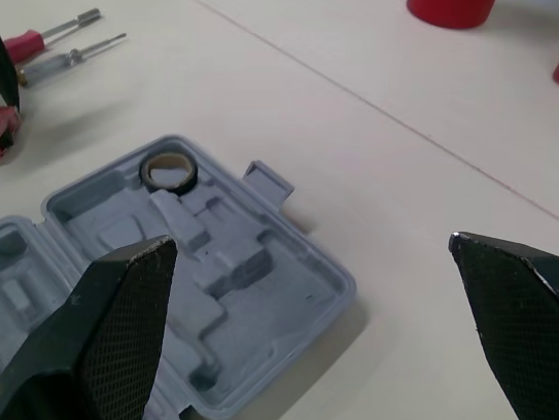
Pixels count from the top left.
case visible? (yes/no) Yes
